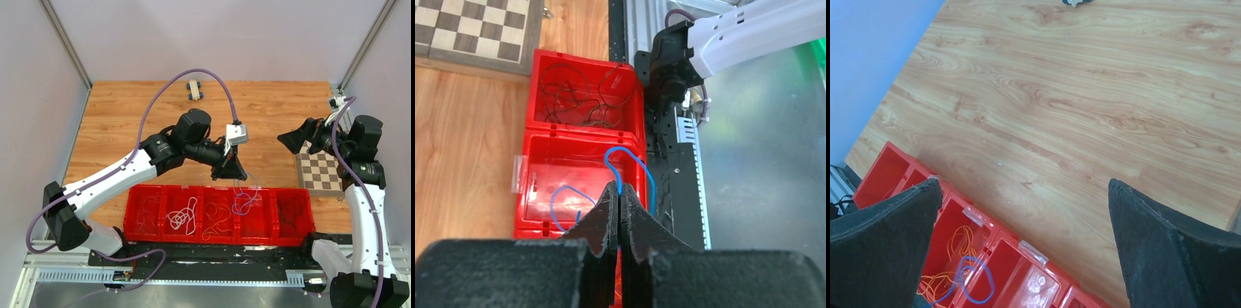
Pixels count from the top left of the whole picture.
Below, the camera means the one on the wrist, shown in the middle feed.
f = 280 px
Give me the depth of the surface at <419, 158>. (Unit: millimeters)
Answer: The depth is 366 mm.
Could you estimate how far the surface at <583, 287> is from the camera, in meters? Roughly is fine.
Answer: Maybe 0.04 m.
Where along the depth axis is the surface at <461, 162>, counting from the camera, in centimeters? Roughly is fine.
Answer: About 38 cm from the camera.
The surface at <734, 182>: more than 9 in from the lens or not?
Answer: Yep.
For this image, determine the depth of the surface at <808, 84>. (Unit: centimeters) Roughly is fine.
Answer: I'd estimate 65 cm.
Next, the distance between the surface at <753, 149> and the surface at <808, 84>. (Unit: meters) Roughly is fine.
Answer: Just about 0.27 m.
